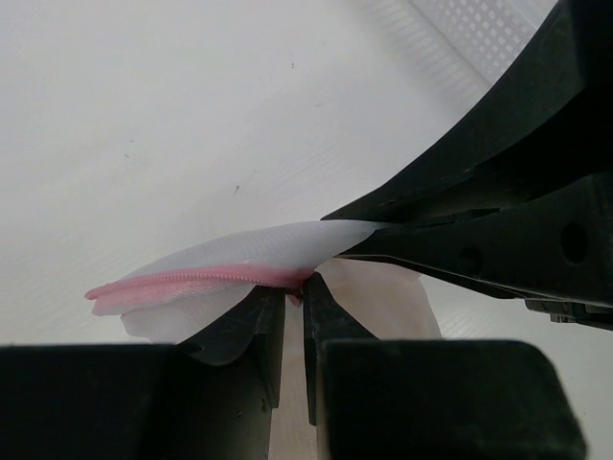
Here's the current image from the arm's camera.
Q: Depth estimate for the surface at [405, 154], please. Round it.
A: 37cm
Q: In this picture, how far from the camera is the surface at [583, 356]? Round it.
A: 34cm
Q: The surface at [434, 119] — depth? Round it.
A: 38cm
